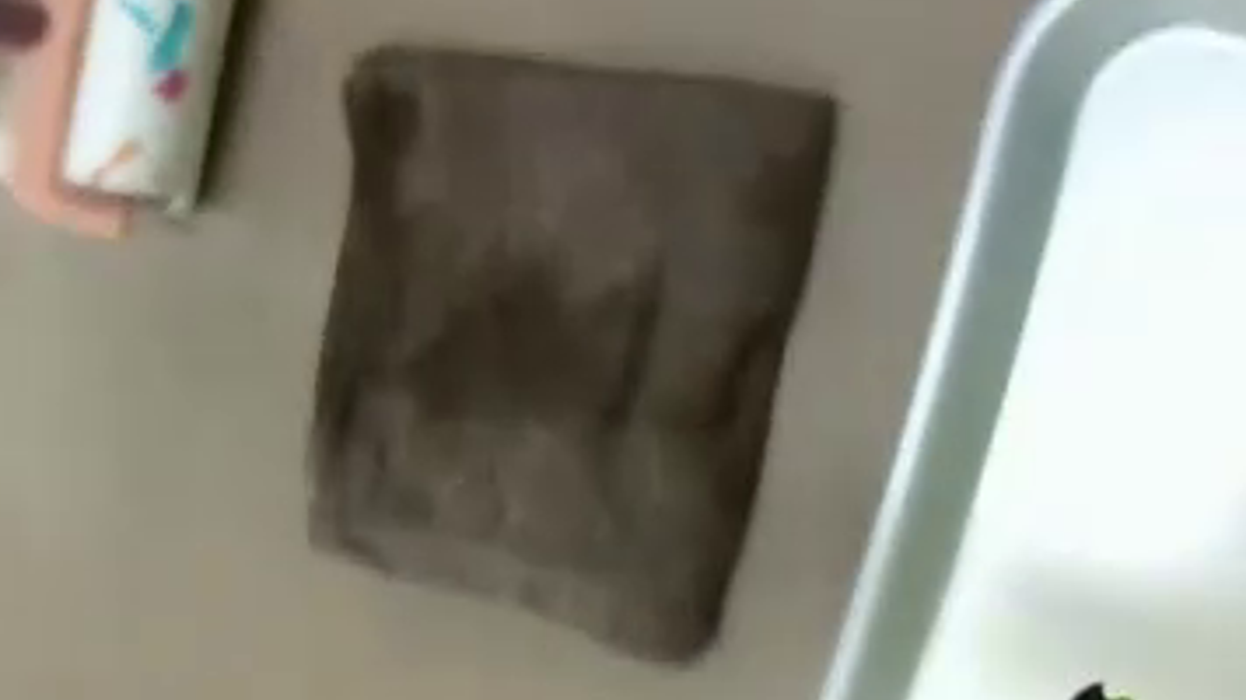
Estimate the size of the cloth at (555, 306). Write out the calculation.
Physical size ≈ 15.7 cm
Edges: (504, 600), (597, 69)
Size in pixels = sqrt((597 - 504)^2 + (600 - 69)^2) = 539 px
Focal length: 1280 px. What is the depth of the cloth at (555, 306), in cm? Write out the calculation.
Distance = focal length * physical size / size in pixels = 1280 * 15.7 / 539 = 37.3 cm
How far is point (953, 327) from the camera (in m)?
0.28
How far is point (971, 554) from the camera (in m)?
0.30
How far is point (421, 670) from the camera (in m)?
0.41
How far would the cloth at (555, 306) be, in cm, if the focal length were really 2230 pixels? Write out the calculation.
Distance = focal length * physical size / size in pixels = 2230 * 15.7 / 539 = 65.0 cm
